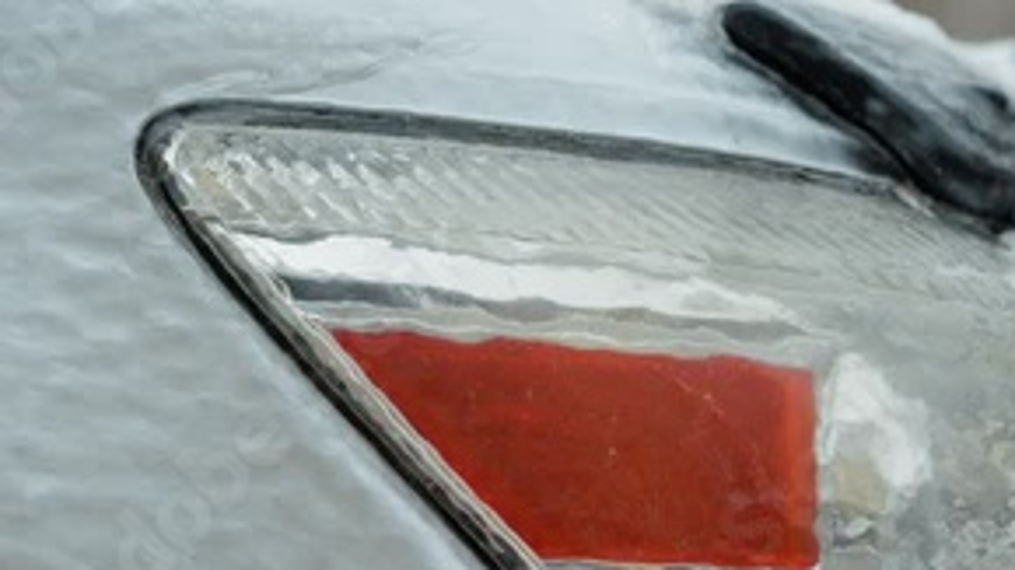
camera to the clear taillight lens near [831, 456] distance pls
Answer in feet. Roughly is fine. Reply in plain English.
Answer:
Depth: 4 feet.
